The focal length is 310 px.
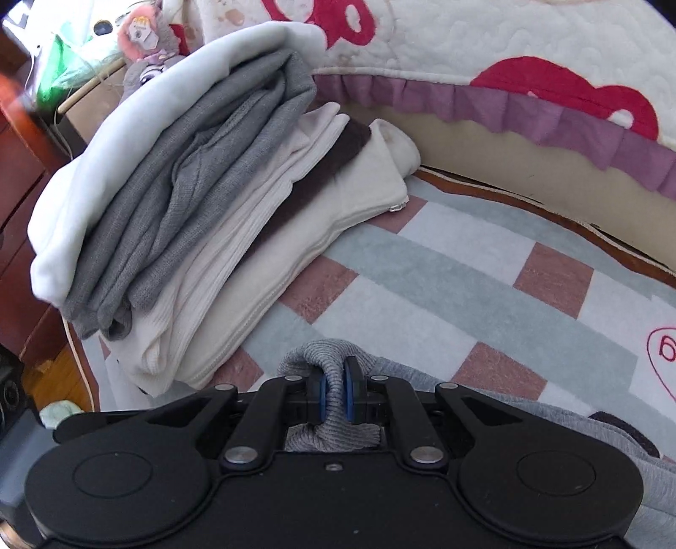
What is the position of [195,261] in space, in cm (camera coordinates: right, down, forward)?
(-10.5, -2.5, 22.6)

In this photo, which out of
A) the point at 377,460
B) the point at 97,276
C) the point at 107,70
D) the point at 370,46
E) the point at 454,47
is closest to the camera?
the point at 377,460

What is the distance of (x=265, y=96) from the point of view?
0.21m

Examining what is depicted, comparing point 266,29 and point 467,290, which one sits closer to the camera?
point 266,29

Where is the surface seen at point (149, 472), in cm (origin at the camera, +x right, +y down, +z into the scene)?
(-3.5, 3.4, 4.6)

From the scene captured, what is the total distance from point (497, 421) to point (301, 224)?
259 mm

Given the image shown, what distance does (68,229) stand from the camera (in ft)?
0.46

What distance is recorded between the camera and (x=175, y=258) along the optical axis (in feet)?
0.68

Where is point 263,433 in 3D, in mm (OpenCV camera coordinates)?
(-16, 31, 65)

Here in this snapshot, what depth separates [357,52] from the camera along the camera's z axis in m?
0.29

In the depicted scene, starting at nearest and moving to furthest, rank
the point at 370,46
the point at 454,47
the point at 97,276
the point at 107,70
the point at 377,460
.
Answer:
the point at 377,460 → the point at 97,276 → the point at 454,47 → the point at 370,46 → the point at 107,70

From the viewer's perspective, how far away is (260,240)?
28.3cm

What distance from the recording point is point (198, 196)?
20.0 centimetres

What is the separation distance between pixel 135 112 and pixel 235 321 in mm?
193

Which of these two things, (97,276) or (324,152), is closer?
(97,276)

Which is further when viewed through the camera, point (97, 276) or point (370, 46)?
point (370, 46)

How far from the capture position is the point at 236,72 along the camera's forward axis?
183 mm

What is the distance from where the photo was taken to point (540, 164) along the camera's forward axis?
247 millimetres

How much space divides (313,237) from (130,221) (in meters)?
0.17

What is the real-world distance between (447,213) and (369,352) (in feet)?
0.58

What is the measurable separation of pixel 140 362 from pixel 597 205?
1.431ft

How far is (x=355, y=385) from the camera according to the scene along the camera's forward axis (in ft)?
0.34

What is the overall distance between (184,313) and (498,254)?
0.930 ft
